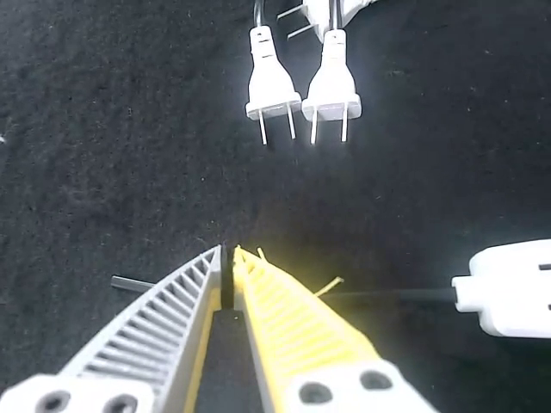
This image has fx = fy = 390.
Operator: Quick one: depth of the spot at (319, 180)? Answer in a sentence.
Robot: The distance from the camera to the spot at (319, 180) is 16.0cm.
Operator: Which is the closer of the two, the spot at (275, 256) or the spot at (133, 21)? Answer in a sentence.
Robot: The spot at (275, 256) and the spot at (133, 21) differ in depth, and the closer of them is the spot at (275, 256).
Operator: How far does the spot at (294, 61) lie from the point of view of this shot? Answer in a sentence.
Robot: The distance between the lens and the spot at (294, 61) is 17.8cm.
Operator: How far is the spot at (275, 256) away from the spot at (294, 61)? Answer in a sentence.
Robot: A straight line from the spot at (275, 256) to the spot at (294, 61) would be 8.9cm long.
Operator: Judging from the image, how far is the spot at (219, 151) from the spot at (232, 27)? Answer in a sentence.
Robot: The straight-line distance between the spot at (219, 151) and the spot at (232, 27) is 6.8cm.
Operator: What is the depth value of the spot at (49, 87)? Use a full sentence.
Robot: The camera's distance to the spot at (49, 87) comes out to 20.5cm.
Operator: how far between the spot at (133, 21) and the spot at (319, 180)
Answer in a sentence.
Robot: The distance of the spot at (133, 21) from the spot at (319, 180) is about 13.5cm.
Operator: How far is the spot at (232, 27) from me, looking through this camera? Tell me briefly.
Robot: Measured from the camera, the spot at (232, 27) is 19.5cm away.
